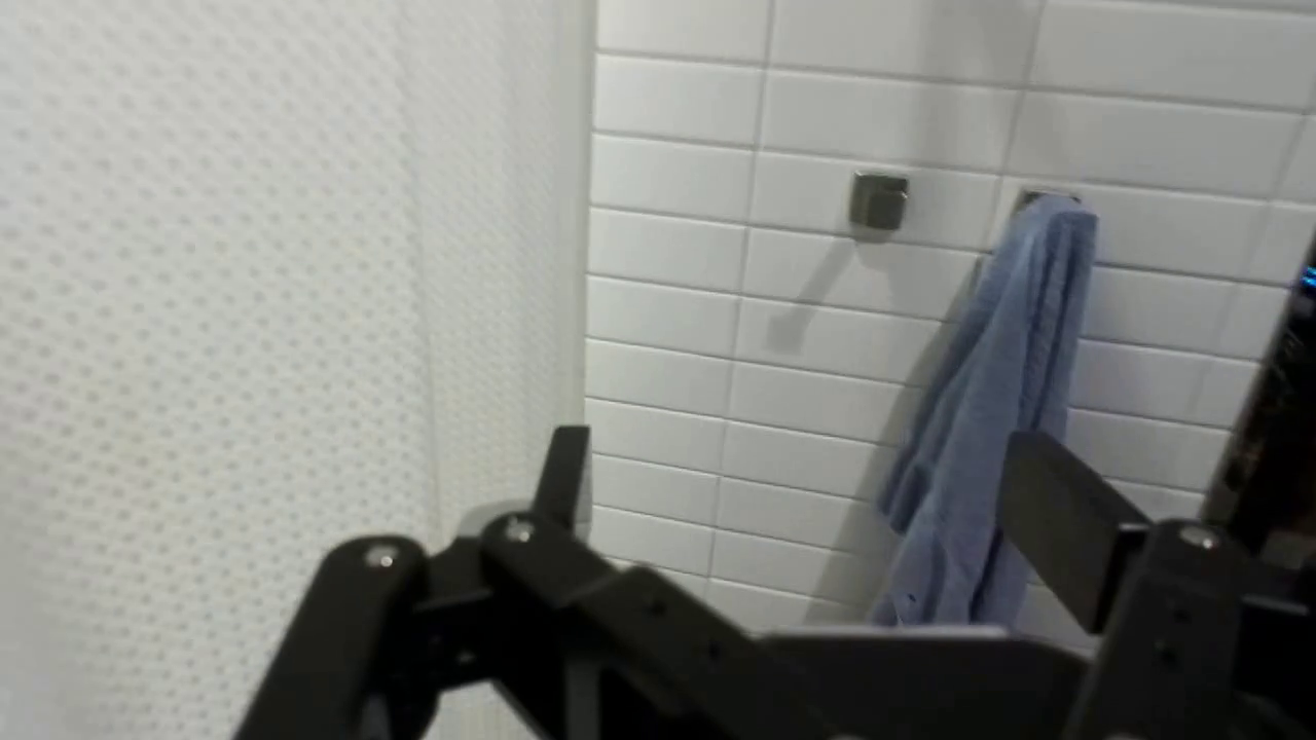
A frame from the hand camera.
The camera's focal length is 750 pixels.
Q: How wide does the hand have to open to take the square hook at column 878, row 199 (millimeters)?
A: I'd put it at 61 mm.
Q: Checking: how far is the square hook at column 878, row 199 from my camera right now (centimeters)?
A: Maybe 83.2 cm.
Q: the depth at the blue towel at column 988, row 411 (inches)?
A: Maybe 31.0 in.
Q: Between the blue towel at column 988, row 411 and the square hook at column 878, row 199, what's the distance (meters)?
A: Somewhere around 0.257 m.
